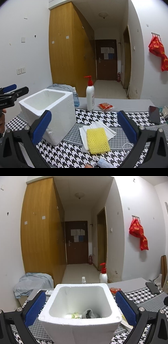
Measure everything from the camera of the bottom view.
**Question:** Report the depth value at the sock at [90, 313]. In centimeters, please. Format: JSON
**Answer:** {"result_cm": 24.5}

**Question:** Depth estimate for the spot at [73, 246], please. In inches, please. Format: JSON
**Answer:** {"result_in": 152.6}

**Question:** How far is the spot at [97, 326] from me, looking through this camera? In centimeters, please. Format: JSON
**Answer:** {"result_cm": 12.3}

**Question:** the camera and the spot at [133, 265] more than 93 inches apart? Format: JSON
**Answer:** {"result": false}

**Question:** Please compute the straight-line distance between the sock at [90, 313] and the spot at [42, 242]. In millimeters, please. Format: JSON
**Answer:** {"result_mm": 1355}

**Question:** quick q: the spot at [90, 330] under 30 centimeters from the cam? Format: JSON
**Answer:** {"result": true}

